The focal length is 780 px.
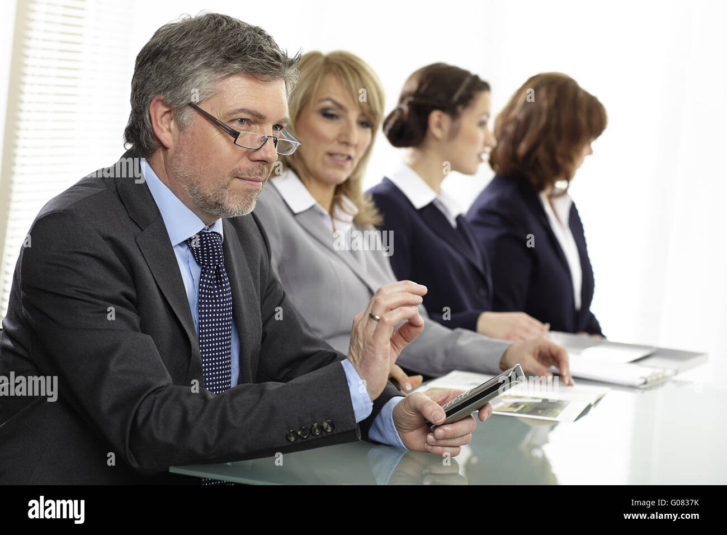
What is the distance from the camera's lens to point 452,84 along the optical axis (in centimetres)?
333

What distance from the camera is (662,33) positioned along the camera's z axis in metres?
5.14

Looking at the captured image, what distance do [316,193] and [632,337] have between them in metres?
3.42

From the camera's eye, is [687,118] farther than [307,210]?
Yes

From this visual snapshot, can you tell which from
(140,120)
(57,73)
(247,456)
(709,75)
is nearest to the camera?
(247,456)

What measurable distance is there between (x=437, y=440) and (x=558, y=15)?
180 inches

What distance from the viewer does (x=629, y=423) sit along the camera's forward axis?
1.84 m

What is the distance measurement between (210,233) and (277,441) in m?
0.53

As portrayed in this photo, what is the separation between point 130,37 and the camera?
3057mm

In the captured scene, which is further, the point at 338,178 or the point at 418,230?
the point at 418,230

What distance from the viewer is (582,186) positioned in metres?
5.41

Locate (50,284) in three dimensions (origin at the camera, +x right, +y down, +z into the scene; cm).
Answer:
(-54, 3, 134)

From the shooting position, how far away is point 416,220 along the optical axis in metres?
3.08

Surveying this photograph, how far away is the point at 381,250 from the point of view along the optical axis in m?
2.79

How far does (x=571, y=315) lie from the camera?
3.53 meters

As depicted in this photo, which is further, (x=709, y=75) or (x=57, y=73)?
(x=709, y=75)

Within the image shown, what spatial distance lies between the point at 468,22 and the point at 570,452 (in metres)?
4.48

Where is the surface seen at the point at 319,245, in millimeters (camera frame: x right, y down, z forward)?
(-140, -69, 2443)

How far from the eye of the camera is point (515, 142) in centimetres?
364

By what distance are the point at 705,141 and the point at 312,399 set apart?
450cm

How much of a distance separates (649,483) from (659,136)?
419 cm

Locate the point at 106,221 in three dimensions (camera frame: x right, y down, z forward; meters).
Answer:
(-0.47, -0.08, 1.42)

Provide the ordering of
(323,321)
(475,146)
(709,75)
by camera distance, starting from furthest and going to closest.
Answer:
(709,75) > (475,146) > (323,321)
